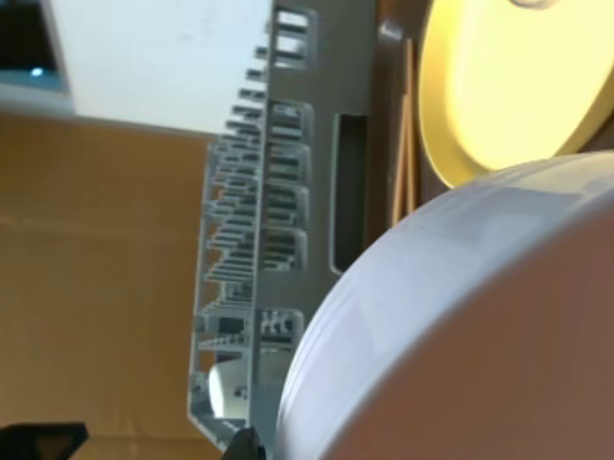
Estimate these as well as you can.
**Guess how far the spot at 586,363 is from the lens.**
0.121 m

**Which of the spot at 446,11 or the spot at 71,143 is the shorter distance from the camera?**
The spot at 446,11

**Would the spot at 595,341 be farther from the viewpoint than the spot at 107,125? Write 1 for yes and 0 for no.**
0

**what depth is the spot at 121,186 at**
1.124 m

**How far from the camera would you say the spot at 9,266 is?**
1.038 m

